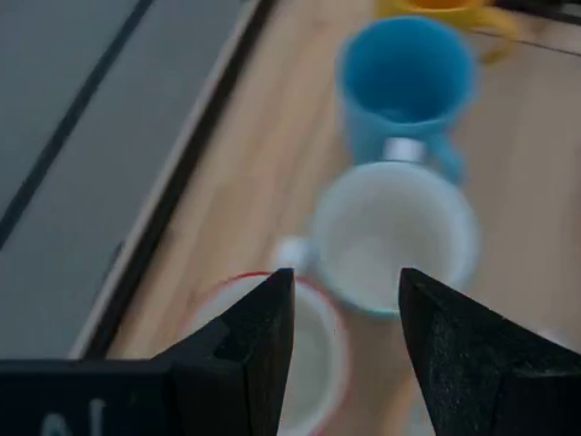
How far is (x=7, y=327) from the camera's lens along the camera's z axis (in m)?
1.40

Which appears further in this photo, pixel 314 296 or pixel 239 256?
pixel 239 256

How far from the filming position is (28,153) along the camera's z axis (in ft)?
5.46

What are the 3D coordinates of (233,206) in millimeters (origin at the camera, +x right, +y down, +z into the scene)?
(-71, -14, 494)

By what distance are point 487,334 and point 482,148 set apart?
477 mm

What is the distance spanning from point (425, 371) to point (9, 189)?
1908 mm

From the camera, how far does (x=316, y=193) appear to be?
1.596 ft

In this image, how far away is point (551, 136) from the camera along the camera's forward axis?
475 millimetres

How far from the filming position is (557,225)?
435mm

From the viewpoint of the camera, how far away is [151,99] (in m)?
1.68

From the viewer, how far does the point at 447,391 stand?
76 mm

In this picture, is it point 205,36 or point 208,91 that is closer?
point 208,91

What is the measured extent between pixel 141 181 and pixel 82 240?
0.976 feet

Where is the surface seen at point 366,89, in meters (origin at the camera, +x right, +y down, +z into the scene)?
(0.056, -0.096, 0.288)

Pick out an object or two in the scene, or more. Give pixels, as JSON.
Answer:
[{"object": "red-rimmed mug", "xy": [317, 354]}]

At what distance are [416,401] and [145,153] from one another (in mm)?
1448

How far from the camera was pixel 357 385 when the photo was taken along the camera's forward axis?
0.40 metres

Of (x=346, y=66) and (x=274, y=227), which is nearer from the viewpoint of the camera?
(x=346, y=66)
